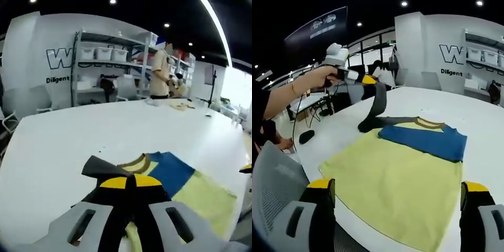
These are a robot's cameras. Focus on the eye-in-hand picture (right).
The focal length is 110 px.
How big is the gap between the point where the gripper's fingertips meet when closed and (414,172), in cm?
14.3

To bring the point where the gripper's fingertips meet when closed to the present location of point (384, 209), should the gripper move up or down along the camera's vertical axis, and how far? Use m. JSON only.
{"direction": "down", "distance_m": 0.103}

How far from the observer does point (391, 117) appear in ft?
1.691

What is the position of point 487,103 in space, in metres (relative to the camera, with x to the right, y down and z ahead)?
(0.927, -0.216, 0.587)

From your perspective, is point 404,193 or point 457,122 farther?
point 457,122

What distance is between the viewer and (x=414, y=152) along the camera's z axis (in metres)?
0.299

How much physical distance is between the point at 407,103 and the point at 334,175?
58.1 centimetres

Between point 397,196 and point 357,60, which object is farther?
point 357,60

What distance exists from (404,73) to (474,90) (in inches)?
53.64

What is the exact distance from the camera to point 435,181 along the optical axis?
204 millimetres

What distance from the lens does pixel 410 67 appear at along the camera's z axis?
2201 millimetres

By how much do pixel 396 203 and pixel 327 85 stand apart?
371 mm

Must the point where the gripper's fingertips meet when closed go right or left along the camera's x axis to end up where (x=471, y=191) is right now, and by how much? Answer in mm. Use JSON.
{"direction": "right", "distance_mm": 44}

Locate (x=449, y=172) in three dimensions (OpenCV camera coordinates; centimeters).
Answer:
(17.4, 11.6, 21.4)

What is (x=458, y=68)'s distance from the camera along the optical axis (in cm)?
172.6

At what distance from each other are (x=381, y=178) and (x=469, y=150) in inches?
11.23

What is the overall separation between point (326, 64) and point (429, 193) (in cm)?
43.3

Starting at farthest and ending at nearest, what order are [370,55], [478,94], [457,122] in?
1. [370,55]
2. [478,94]
3. [457,122]

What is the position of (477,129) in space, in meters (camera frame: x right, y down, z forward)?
(0.422, 0.011, 0.332)

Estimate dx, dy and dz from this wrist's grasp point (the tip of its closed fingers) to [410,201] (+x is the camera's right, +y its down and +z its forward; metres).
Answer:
(0.031, 0.092, 0.057)

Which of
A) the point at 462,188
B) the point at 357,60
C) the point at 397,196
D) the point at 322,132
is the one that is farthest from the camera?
the point at 357,60

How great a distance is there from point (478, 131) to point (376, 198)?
46.4cm

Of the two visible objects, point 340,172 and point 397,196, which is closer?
point 397,196

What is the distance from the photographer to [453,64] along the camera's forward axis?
1757 mm

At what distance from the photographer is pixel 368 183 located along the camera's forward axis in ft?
0.781

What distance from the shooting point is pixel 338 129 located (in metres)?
0.503

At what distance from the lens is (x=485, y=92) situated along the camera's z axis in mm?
1153
